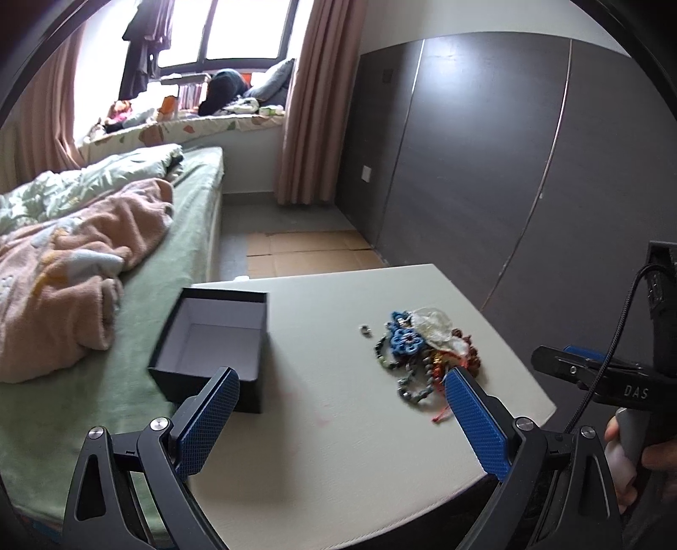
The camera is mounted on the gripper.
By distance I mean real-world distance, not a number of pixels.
d(pixel [454, 227], pixel [485, 368])	67.8 cm.
d(pixel [422, 228], pixel [172, 119])	169.3 cm.
d(pixel [234, 488], pixel [394, 181])	126.3 cm.
lens-to-pixel [422, 228] distance	101.9 cm.
